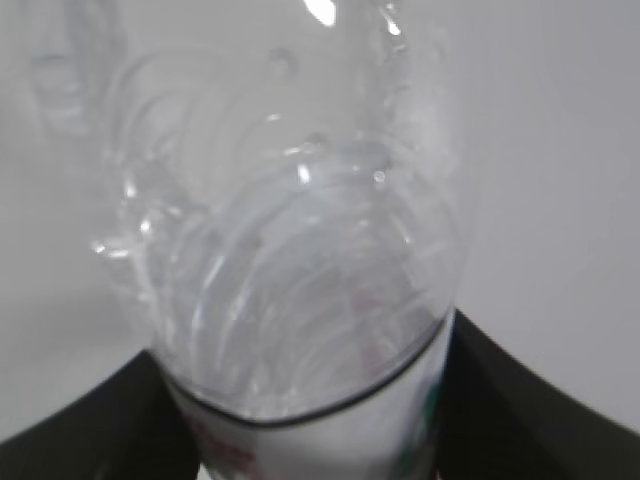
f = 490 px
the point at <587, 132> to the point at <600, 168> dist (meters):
0.02
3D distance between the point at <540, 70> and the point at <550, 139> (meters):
0.05
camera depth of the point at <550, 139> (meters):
0.31
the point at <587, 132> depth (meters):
0.30
